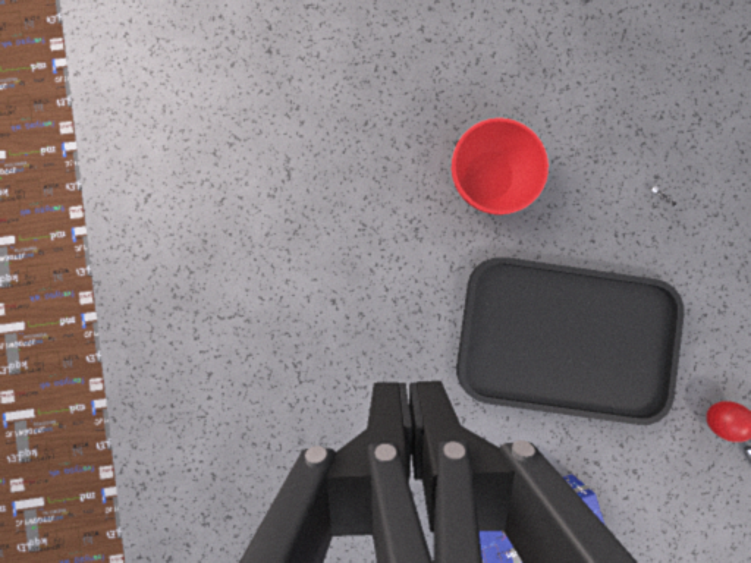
Looking at this frame, should the TCP go left to align with the bowl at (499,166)?
No
Quick check: fingertips to the ball, along the approach axis, how far? [centimeters] Leave out the unit.
19.7
how to center the jaws on the ball? left or right, up or down, how much
[centimeters]
33.0 to the right, then 20.0 down
How far is it, along the gripper's heading, from the fingertips to the bolt? [centimeters] Leave out the unit.
32.1
If the end effector travels 60 cm straight along where it's pointed, does it stop short of the tray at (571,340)?
No
How much approach distance remains between the fingertips and the spot at (269,304)? [centimeters] Leave out the unit.
27.7
Is 20 cm more than the distance from the fingertips to the spot at (141,323)?
No
